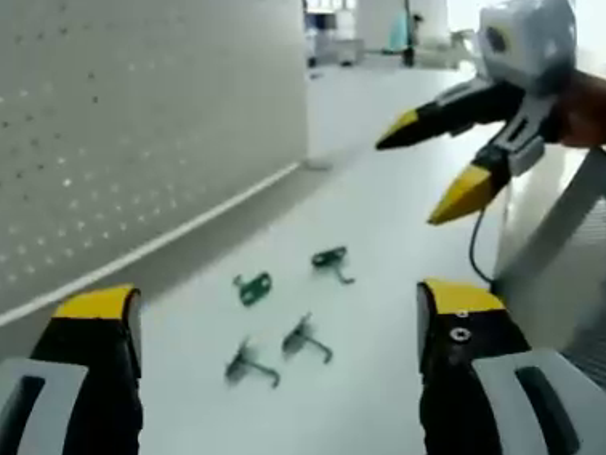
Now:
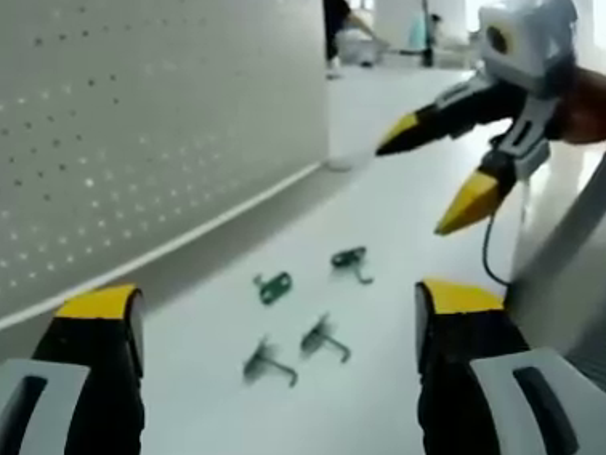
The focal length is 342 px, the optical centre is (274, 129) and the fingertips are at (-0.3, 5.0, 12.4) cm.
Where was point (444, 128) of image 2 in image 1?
[443, 126]
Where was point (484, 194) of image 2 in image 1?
[476, 188]
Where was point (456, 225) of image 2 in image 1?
[447, 217]
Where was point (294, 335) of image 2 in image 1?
[275, 336]
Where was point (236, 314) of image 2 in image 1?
[217, 316]
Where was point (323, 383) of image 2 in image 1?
[305, 384]
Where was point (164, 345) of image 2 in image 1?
[146, 347]
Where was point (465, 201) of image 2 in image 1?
[456, 194]
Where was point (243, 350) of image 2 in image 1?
[225, 352]
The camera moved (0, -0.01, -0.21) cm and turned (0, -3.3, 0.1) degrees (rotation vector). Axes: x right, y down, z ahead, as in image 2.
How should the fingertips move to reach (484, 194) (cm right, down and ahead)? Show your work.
Match in image 1: (476, 188)
Lens distortion: too large to triangulate
Estimated depth ≈ 18.2 cm
Right of the camera ≈ 13.2 cm
Down from the camera ≈ 4.1 cm
Offset = (right, down, depth) - fingertips = (13.2, 4.1, 18.2) - (-0.3, 5.0, 12.4) = (13.5, -0.9, 5.8) cm
If I closed now, would that point be between the fingertips? no
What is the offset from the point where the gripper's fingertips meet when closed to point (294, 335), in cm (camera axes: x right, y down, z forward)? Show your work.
Match in image 1: (275, 336)
Lens distortion: too large to triangulate
Estimated depth ≈ 26.9 cm
Right of the camera ≈ 1.8 cm
Down from the camera ≈ 18.7 cm
Offset = (right, down, depth) - fingertips = (1.8, 18.7, 26.9) - (-0.3, 5.0, 12.4) = (2.1, 13.7, 14.5) cm
If I closed now, would that point be between the fingertips? no
